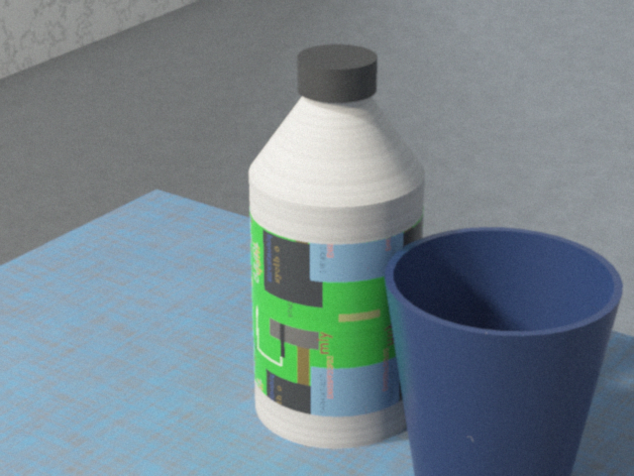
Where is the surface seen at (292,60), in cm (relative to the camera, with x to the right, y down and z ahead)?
(-6.8, -49.7, 386.4)

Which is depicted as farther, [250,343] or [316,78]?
[250,343]

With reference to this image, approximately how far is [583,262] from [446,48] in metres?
3.504

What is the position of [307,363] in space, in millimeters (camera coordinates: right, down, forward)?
(-4, 49, 532)

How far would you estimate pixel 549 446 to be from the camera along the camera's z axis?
1.606 feet

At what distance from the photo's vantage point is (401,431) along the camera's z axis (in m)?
0.557

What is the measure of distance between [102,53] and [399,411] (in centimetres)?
349.6

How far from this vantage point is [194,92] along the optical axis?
362.9 centimetres

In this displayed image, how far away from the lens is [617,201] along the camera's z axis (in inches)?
117.54

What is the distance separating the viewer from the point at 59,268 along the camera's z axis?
0.691 meters

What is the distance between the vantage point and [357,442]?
1.794 ft

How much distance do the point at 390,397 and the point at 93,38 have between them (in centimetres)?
360.6

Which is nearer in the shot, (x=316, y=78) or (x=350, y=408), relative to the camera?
(x=316, y=78)

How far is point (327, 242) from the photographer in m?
0.508

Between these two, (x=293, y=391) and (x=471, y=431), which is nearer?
(x=471, y=431)

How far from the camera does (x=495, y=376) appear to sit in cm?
46.7
